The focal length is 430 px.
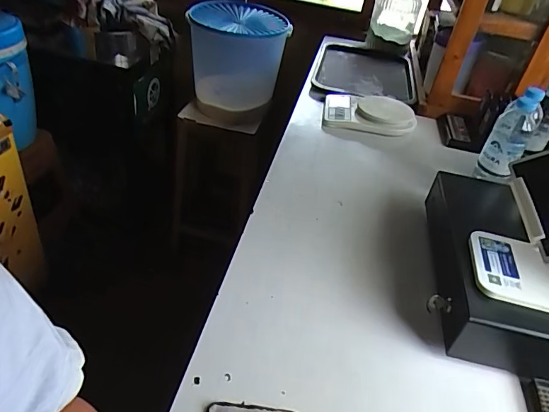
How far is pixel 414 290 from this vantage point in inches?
26.11

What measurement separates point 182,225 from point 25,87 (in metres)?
0.749

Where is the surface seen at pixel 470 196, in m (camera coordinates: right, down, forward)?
(0.360, -0.018, 0.784)

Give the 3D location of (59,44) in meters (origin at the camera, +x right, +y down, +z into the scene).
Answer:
(-0.774, -0.584, 1.542)

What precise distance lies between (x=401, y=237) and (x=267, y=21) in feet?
3.401

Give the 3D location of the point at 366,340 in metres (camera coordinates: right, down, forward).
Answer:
(0.122, 0.180, 0.574)

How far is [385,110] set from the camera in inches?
41.97

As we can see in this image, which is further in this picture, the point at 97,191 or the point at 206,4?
the point at 97,191

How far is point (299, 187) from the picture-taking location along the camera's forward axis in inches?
32.84

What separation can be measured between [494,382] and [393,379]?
0.130 m

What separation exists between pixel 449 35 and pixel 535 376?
883mm

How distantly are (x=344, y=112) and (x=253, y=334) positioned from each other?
2.251 feet

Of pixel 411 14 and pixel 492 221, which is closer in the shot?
pixel 492 221

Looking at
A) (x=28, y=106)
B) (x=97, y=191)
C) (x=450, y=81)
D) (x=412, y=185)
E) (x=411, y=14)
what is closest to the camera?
(x=412, y=185)

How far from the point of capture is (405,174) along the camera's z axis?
0.908m

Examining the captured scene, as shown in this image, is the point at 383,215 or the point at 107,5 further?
the point at 107,5

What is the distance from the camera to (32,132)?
152.9cm

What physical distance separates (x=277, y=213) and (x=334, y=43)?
98.8 cm

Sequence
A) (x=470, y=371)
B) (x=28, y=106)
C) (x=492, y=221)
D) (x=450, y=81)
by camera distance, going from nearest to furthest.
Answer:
(x=470, y=371)
(x=492, y=221)
(x=450, y=81)
(x=28, y=106)

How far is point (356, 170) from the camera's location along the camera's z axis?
916 mm

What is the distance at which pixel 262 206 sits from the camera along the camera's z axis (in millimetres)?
767

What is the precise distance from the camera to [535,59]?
1060mm

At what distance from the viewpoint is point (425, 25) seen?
5.175 feet
